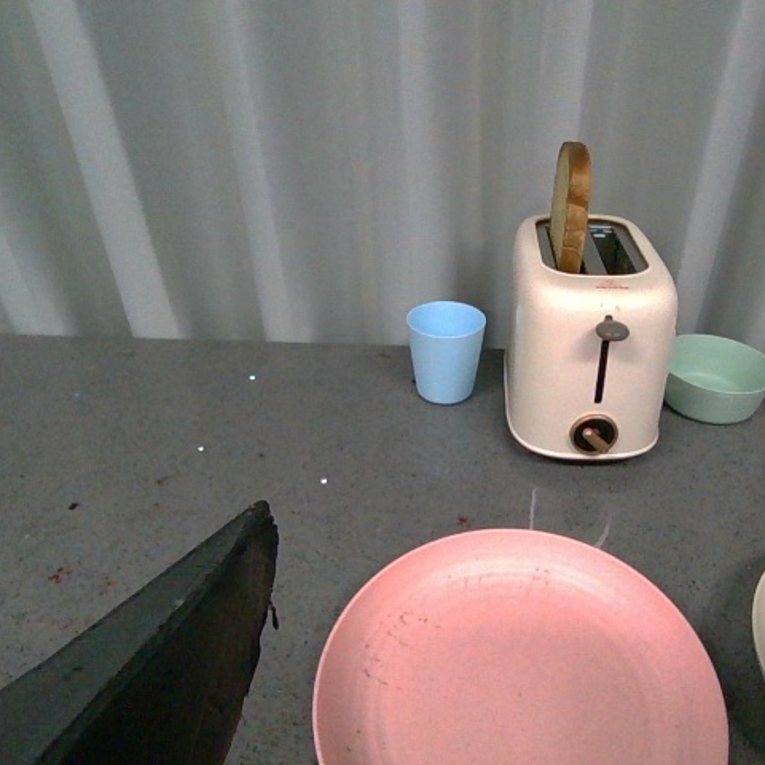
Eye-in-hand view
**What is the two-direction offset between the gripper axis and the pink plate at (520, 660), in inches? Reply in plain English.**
In the gripper's own frame, pointing the fingers straight at the pink plate at (520, 660) calls for a shift of 0.7 inches right and 10.9 inches down.

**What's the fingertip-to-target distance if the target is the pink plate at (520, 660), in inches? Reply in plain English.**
Measured from the fingertips, the pink plate at (520, 660) is 13.1 inches away.

